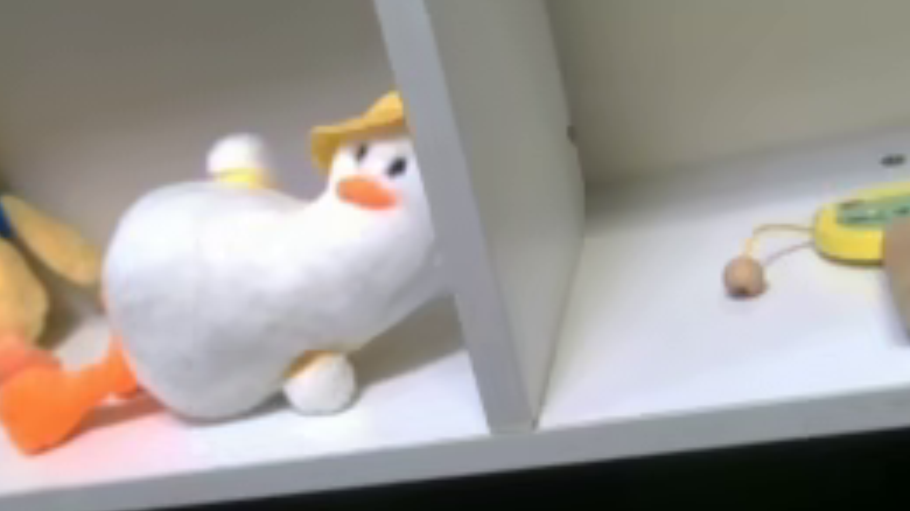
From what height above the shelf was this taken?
approx. 6.1 in
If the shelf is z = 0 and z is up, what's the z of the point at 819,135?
approx. 0.0 in
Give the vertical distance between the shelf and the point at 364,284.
approx. 1.5 in
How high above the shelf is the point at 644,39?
approx. 2.2 in
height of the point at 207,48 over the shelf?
approx. 3.8 in
